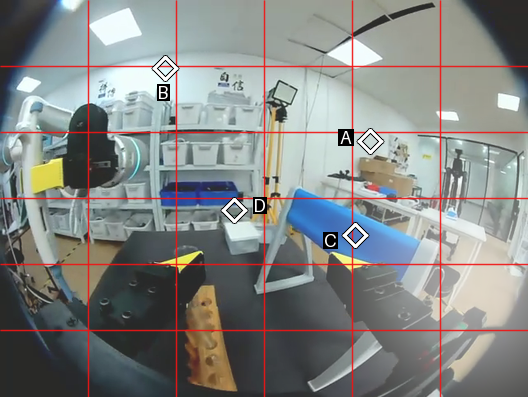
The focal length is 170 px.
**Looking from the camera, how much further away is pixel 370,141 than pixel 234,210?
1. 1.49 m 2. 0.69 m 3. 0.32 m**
2

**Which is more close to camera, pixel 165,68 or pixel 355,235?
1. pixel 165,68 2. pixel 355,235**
2

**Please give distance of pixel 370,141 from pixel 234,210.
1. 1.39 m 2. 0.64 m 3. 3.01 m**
3

